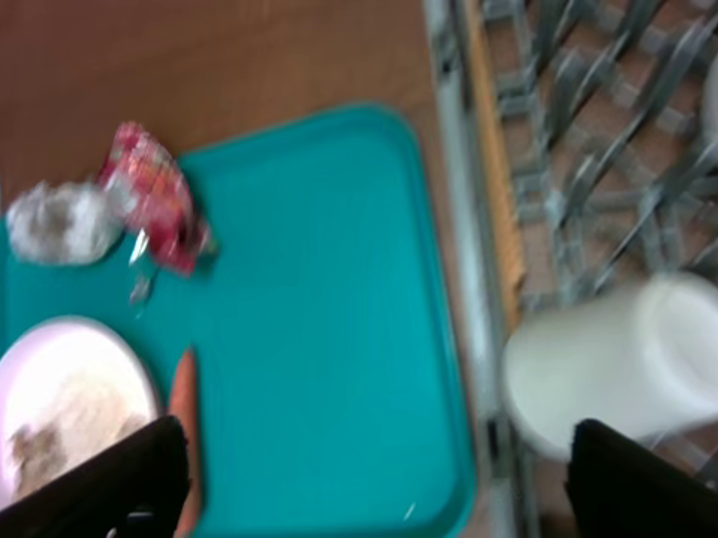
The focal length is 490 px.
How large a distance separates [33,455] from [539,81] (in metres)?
0.477

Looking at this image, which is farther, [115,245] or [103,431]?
[115,245]

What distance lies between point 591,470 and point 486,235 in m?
0.188

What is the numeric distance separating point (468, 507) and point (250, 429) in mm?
163

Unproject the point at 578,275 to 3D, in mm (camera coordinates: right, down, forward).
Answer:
(135, 4, 294)

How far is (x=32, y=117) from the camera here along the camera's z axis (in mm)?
484

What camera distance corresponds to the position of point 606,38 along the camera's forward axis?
0.307 metres

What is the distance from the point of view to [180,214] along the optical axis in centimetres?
37.2

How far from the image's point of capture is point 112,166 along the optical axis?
396 mm

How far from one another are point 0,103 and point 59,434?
1.120 feet

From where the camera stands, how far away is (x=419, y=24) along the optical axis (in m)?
0.358

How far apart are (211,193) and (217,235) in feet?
0.118

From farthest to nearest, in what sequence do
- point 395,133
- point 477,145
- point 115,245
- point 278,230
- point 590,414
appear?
point 115,245, point 278,230, point 395,133, point 477,145, point 590,414

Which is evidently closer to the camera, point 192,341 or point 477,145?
point 477,145

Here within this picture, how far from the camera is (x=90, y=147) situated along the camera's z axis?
0.453 metres

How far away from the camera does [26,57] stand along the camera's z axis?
0.498 meters

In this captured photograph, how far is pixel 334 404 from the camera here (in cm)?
34.1

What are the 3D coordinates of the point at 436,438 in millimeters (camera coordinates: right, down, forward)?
(50, 111, 315)

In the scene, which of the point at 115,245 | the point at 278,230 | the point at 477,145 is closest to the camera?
the point at 477,145

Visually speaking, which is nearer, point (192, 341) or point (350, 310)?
point (350, 310)

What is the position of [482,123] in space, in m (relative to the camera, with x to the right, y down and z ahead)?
(0.079, -0.093, 0.306)

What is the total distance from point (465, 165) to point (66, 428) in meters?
0.376

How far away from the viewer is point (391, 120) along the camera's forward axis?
13.37 inches
